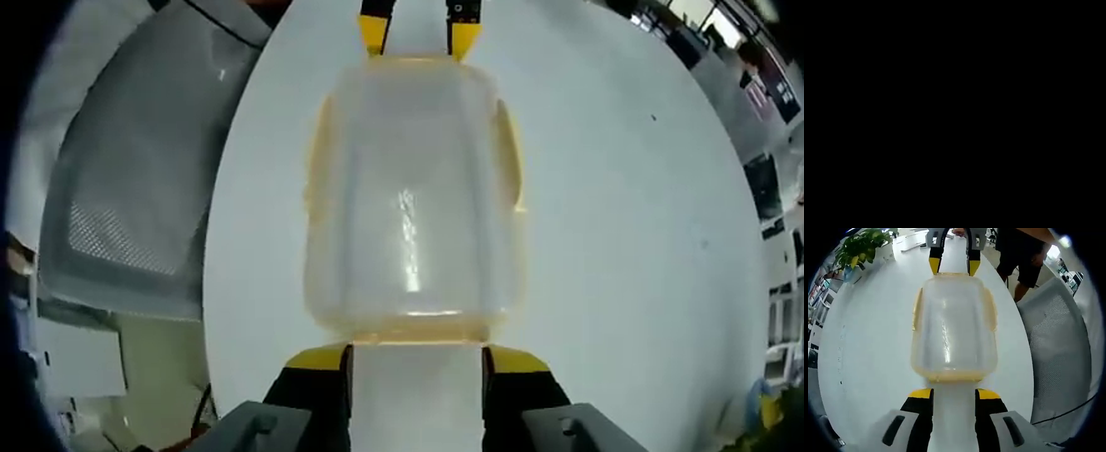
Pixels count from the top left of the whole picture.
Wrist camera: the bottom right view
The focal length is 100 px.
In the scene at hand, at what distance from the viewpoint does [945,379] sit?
0.171 meters

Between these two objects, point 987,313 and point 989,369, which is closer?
point 989,369

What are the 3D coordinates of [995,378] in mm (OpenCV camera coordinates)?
(80, 70, 178)

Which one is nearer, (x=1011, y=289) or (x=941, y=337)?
(x=941, y=337)

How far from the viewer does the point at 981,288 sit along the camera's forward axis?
9.40 inches

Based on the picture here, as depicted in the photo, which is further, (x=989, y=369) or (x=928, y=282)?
(x=928, y=282)

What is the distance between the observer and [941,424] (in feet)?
0.475

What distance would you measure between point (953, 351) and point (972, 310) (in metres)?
0.104

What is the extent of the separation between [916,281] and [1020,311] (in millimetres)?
321

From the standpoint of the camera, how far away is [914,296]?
217mm

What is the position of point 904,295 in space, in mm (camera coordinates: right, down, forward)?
(-137, -131, 218)

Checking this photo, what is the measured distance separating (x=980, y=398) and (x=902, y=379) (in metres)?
0.153

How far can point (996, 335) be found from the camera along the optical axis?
0.202 m

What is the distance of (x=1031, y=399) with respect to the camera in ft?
0.547

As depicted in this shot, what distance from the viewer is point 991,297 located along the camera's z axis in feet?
0.756

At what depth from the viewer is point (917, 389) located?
0.533ft

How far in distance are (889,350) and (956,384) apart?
0.156 meters
